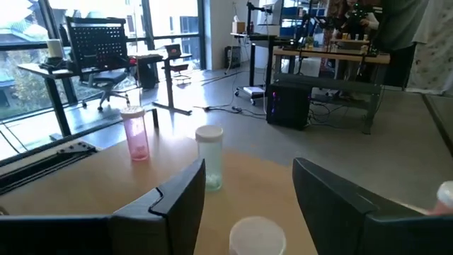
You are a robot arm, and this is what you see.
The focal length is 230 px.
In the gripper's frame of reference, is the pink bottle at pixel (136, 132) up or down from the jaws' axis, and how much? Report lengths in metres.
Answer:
Go 0.045 metres down.
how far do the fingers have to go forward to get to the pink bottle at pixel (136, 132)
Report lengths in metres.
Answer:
0.154 metres or so.
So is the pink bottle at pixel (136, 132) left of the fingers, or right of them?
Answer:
Confirmed: left.
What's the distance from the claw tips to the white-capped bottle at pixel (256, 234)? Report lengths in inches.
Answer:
Approximately 1.3 inches.
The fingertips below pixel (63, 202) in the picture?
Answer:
No.
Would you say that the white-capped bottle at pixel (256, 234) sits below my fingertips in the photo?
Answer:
Yes.
